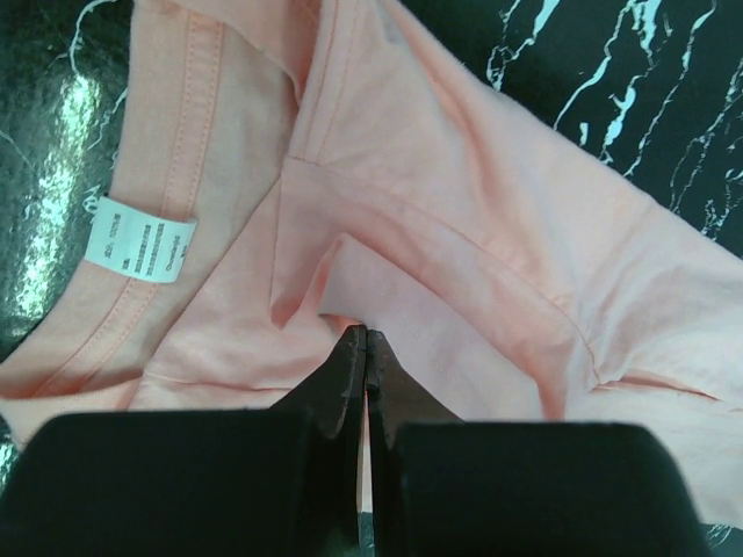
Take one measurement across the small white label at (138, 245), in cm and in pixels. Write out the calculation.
Real size: about 2.4 cm
Edges: (130, 277), (147, 214)
Size in the image = sqrt((147 - 130)^2 + (277 - 214)^2) = 65 px
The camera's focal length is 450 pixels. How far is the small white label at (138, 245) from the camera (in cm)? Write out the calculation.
Depth = focal length * real size / size in the image = 450 * 2.4 / 65 = 16.6 cm
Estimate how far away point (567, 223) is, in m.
0.222
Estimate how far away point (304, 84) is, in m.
0.161
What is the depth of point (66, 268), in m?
0.165
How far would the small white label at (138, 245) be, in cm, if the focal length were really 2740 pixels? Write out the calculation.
Depth = focal length * real size / size in the image = 2740 * 2.4 / 65 = 101.2 cm
